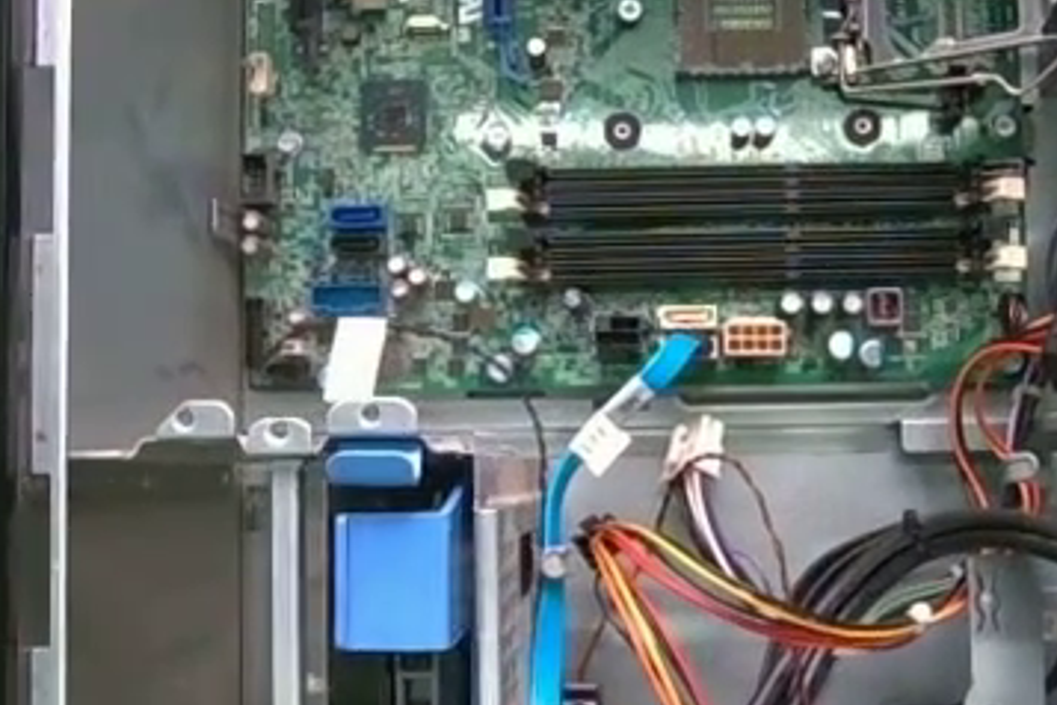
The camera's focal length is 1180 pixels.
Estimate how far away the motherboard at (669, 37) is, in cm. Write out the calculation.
Actual span ~ 24.5 cm
Edges: (250, 37), (1043, 37)
Apparent span = 1043 - 250 = 793 px
Distance = focal length * actual span / apparent span = 1180 * 24.5 / 793 = 36.5 cm
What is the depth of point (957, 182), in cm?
35.7
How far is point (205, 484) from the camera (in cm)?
34.6
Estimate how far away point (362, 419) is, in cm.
22.3
